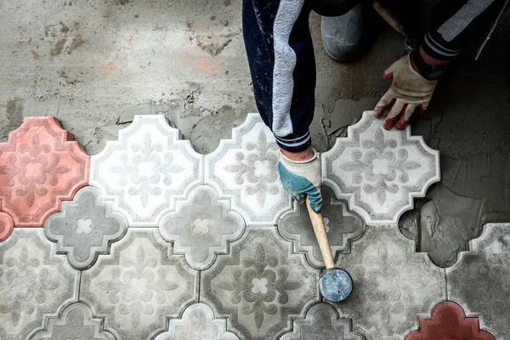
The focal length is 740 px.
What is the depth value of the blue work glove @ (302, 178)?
1.66 metres
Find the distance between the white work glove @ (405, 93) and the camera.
1.75 metres
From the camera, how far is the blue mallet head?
1.68 metres
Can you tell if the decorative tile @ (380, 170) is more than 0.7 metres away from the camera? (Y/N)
Y
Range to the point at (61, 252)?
1.78 metres
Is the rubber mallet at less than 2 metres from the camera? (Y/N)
Y
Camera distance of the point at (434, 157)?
1.78 metres
